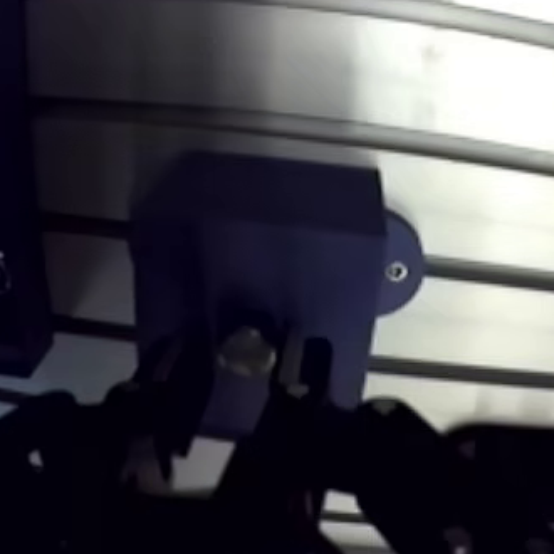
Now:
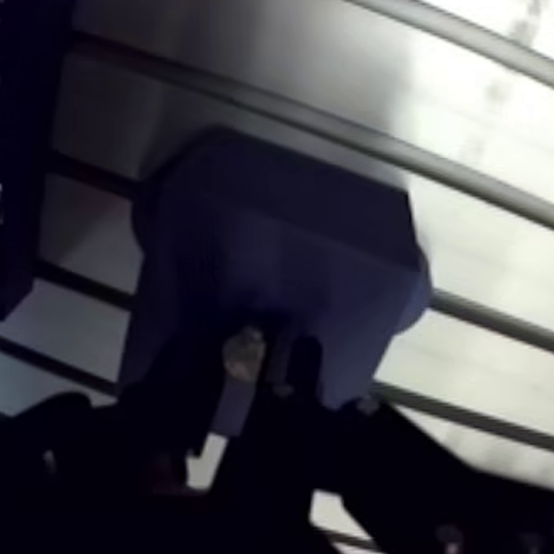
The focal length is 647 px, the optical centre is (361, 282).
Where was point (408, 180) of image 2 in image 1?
[378, 158]
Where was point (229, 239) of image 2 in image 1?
[203, 246]
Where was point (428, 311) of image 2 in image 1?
[426, 278]
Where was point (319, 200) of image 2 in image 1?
[285, 193]
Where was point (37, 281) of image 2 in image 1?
[57, 335]
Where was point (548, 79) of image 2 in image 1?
[482, 29]
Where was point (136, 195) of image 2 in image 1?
[130, 234]
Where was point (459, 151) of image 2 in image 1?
[414, 119]
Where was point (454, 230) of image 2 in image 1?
[432, 195]
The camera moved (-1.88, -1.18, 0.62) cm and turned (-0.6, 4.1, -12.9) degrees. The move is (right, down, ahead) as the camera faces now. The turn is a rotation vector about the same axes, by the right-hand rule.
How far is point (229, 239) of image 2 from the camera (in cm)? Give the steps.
Same point in image 1: (203, 246)
Lens distortion: small
Corrected for the turn = (203, 246) rotated by (0.6, -4.1, 12.9) degrees = (166, 198)
Shift in x = 166 − 229 = -63 px
Pixels from centre = 166 − 361 = -195 px
Depth = (focal length × move right − pixels from centre × move ahead) ÷ shift = (647 × (-1.88) − (-195) × 0.62) ÷ (-63) = (-1216.36 − (-120.9)) ÷ (-63) = -1095.46 ÷ (-63) = 17.4 cm
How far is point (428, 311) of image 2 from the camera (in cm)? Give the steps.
Same point in image 1: (426, 278)
Lens distortion: small
Corrected for the turn = (426, 278) rotated by (0.6, -4.1, 12.9) degrees = (380, 281)
Shift in x = 380 − 428 = -48 px
Pixels from centre = 380 − 361 = 19 px
Depth = (focal length × move right − pixels from centre × move ahead) ÷ shift = (647 × (-1.88) − 19 × 0.62) ÷ (-48) = (-1216.36 − 11.78) ÷ (-48) = -1228.14 ÷ (-48) = 25.6 cm
